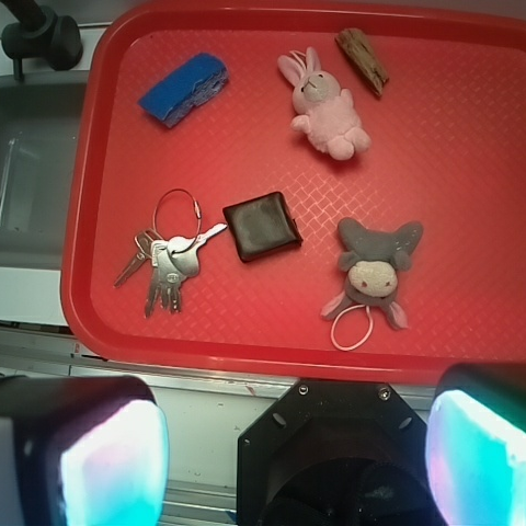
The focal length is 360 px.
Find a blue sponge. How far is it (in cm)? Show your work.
Pixel: (184, 89)
Opposite edges: (150, 115), (221, 62)
Size in pixels = √((221 - 150)² + (115 - 62)²) = 89 px
Actual size ≈ 7.4 cm
Depth = focal length × actual size / size in pixels = 360 × 7.4 / 89 = 29.9 cm
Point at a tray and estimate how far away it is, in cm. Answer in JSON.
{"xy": [479, 164], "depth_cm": 29.6}
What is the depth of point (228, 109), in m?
0.306
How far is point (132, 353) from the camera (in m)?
0.280
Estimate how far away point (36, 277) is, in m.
0.304
